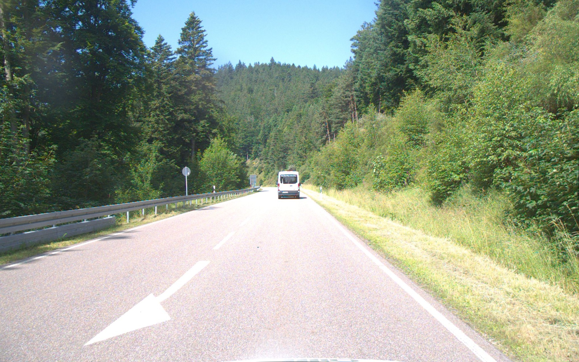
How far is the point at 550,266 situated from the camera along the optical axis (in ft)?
26.2

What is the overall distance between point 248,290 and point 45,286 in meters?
3.09

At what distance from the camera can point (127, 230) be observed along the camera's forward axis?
16.1 meters

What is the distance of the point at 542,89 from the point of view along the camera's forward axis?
14592mm

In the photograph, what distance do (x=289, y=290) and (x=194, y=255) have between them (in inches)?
151

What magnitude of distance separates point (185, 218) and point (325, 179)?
4468cm

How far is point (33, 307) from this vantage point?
6082 mm

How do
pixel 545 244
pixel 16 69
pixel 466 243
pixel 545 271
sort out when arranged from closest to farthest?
1. pixel 545 271
2. pixel 545 244
3. pixel 466 243
4. pixel 16 69

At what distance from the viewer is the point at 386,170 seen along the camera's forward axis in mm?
28775

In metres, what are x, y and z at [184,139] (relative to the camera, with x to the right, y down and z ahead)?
(-17.05, -5.66, 75.41)

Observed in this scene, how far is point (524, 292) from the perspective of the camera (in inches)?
263

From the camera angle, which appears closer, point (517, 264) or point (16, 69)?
point (517, 264)

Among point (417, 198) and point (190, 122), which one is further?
point (190, 122)

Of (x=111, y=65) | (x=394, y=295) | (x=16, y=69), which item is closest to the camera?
(x=394, y=295)

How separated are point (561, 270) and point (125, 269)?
7.33m

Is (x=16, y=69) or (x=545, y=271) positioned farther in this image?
(x=16, y=69)

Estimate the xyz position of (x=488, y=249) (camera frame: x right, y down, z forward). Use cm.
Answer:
(414, 144, 1038)

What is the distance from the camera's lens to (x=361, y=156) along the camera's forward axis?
50.4 metres

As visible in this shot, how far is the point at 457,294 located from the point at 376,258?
129 inches

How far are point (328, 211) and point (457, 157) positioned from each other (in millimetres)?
9290

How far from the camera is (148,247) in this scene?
456 inches

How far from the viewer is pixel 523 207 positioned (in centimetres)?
1137

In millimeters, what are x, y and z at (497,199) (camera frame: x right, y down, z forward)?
(6034, 614, 14468)
